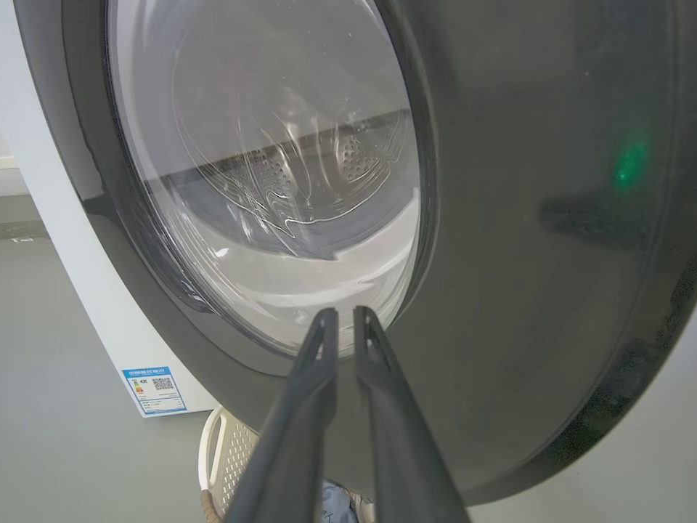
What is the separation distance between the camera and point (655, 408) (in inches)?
23.42

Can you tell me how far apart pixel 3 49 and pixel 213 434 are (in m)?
0.440

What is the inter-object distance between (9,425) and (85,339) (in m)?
0.202

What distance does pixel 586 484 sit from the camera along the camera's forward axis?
0.495m

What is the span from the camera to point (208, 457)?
39.4 centimetres

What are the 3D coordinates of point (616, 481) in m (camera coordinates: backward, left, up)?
(-0.494, -0.386, -0.318)

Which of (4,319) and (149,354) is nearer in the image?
(149,354)

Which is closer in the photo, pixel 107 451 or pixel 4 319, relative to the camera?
pixel 107 451

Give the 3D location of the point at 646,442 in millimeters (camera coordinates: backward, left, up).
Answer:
(-544, -474, -289)

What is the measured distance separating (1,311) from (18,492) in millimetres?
532

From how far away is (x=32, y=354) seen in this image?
716 millimetres

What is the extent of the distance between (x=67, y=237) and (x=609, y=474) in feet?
2.559

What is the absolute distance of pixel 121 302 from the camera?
44.8cm

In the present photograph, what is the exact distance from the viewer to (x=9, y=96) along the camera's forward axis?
0.316m

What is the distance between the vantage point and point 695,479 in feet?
1.605

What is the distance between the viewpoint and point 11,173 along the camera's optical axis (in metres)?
1.211

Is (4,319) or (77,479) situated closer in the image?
(77,479)
